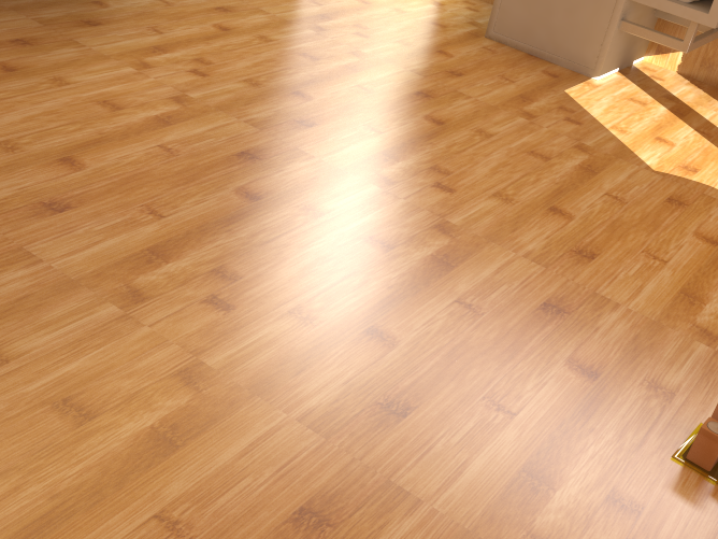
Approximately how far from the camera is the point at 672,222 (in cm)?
248

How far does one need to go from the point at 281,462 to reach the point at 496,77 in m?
2.14

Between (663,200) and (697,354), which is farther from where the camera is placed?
(663,200)

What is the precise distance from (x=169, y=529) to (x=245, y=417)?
260 mm

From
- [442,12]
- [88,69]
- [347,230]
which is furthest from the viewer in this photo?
[442,12]

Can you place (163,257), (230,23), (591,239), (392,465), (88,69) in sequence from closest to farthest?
(392,465), (163,257), (591,239), (88,69), (230,23)

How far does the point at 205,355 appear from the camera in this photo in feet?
5.26

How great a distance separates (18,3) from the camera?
9.59 ft

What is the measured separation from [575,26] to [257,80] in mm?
1319

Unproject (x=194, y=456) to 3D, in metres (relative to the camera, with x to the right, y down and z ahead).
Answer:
(-0.24, 0.27, 1.39)

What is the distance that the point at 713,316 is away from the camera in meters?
2.08

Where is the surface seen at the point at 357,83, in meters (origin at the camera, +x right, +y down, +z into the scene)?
(0.00, -0.57, 2.92)

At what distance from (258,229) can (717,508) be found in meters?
1.03

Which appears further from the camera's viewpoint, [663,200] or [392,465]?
[663,200]

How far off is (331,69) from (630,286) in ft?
4.22

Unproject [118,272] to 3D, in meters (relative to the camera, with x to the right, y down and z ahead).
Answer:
(-0.44, 0.01, 1.76)

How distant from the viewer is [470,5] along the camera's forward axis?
4.04 metres

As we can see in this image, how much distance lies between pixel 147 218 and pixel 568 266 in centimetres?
93

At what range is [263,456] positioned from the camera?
1420 millimetres

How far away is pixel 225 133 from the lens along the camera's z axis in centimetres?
240

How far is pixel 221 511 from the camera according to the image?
1.31 meters

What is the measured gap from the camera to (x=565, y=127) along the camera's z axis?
295 centimetres

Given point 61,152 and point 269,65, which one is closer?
point 61,152
